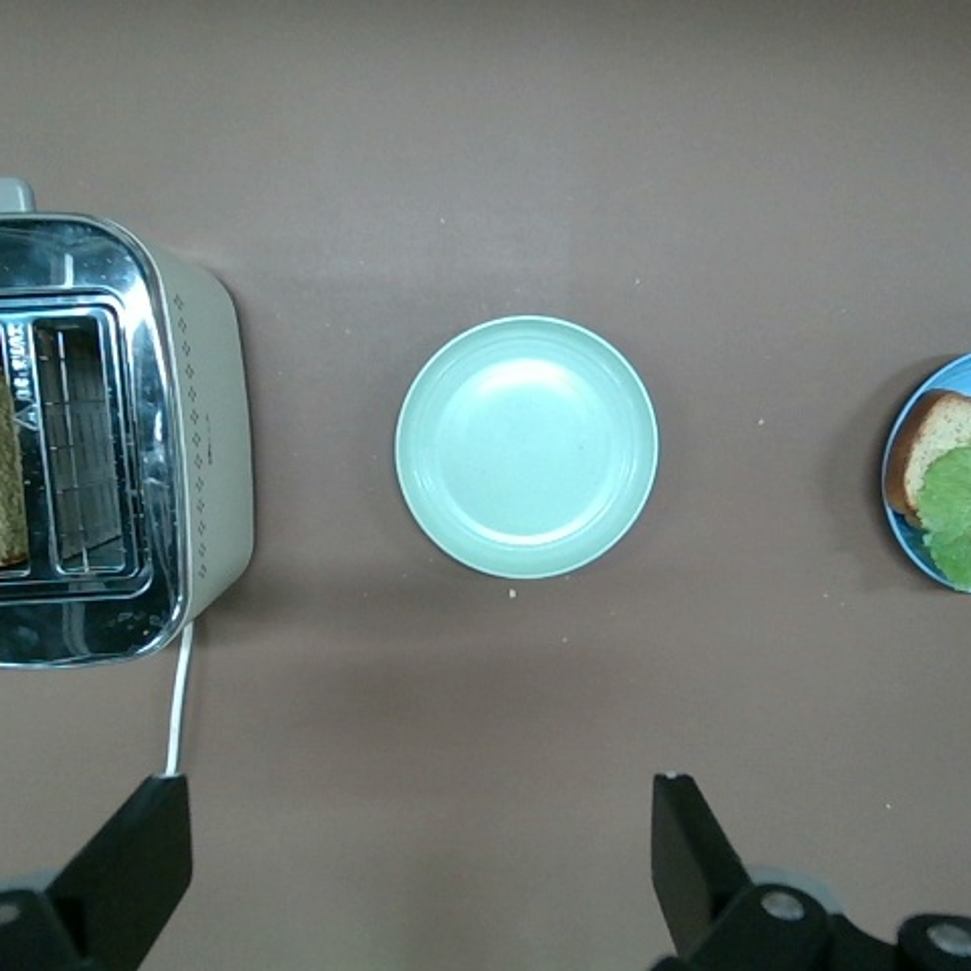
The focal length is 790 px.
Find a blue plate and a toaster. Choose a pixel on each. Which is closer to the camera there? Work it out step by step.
Blue plate: pixel (528, 423), depth ~ 60.6 cm
Toaster: pixel (110, 334), depth ~ 41.4 cm
Compare the depths: 41.4 < 60.6
Answer: toaster
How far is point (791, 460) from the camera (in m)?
0.626
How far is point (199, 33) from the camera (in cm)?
56.5
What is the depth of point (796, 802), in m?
0.663
